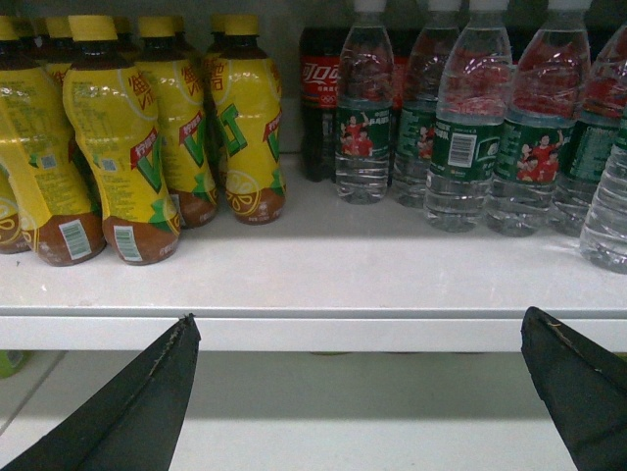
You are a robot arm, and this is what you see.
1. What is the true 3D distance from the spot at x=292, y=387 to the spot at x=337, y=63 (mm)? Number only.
423
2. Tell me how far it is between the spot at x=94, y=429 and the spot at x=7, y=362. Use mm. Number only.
673
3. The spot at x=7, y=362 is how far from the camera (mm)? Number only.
571
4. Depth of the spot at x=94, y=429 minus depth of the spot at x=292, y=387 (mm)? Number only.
-485
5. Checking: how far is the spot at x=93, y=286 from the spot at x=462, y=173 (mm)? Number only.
355
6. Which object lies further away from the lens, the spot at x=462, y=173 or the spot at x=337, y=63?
spot at x=337, y=63
